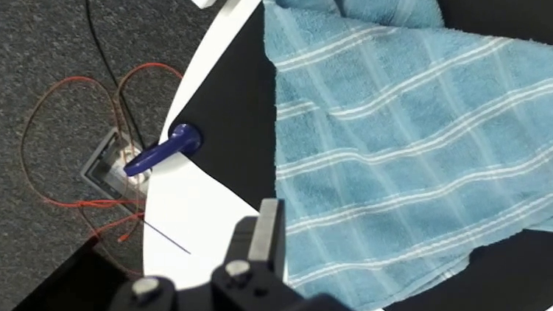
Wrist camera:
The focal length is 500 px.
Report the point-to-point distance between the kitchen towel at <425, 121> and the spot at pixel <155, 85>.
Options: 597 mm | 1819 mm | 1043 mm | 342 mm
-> 1043 mm
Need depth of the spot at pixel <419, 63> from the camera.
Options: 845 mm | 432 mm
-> 432 mm
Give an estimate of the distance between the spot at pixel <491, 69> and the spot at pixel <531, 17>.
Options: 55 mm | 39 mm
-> 55 mm
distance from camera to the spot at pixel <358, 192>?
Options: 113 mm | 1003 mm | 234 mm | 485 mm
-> 485 mm
